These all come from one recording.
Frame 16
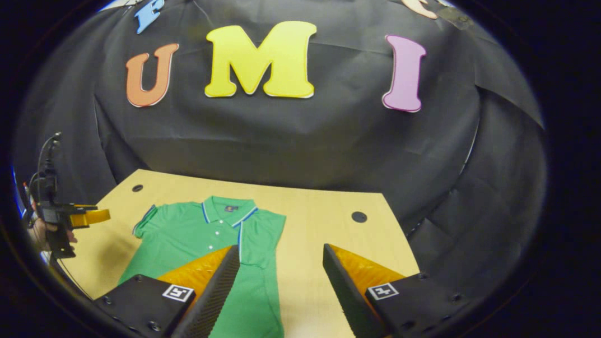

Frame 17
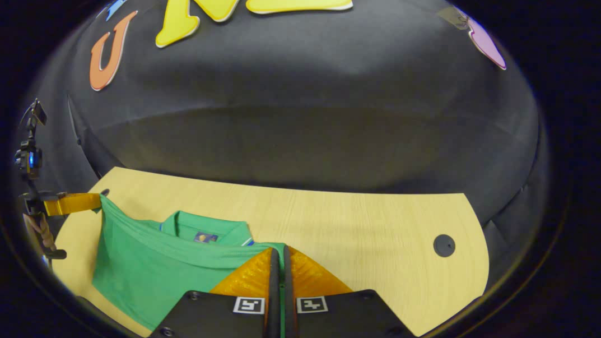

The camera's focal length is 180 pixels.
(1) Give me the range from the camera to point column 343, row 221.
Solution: 28.2 cm.
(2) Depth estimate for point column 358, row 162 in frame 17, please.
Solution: 30.6 cm.
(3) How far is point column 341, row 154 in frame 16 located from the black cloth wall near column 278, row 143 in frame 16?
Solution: 21.5 cm.
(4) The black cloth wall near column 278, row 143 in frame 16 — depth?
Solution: 57.4 cm.
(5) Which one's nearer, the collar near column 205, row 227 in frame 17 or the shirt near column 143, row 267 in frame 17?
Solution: The shirt.
